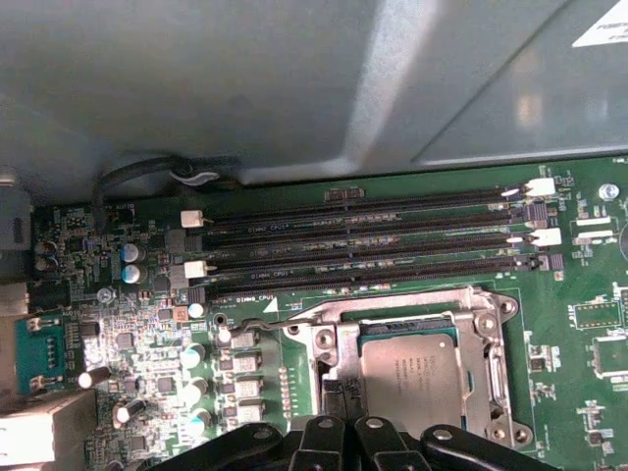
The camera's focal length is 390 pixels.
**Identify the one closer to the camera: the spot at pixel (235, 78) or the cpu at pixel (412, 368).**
the spot at pixel (235, 78)

